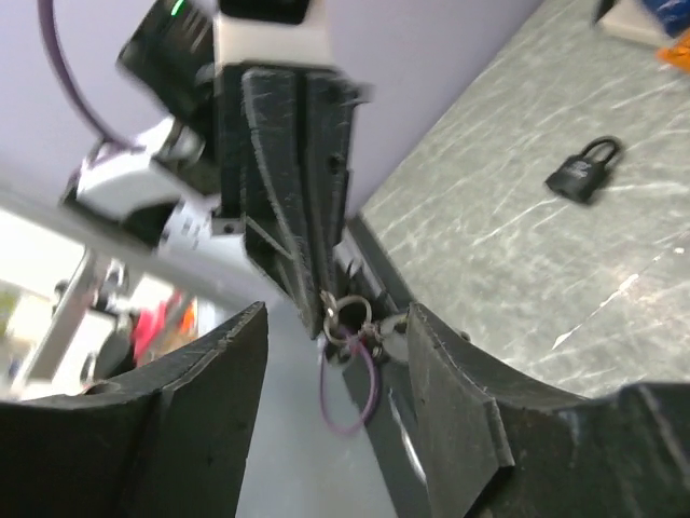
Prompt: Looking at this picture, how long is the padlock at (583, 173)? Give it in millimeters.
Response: It's about 91 millimeters long.

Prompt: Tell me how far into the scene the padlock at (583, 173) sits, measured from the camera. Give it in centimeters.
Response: Looks like 49.8 centimeters.

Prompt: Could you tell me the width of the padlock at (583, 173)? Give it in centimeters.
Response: 4.8 centimeters wide.

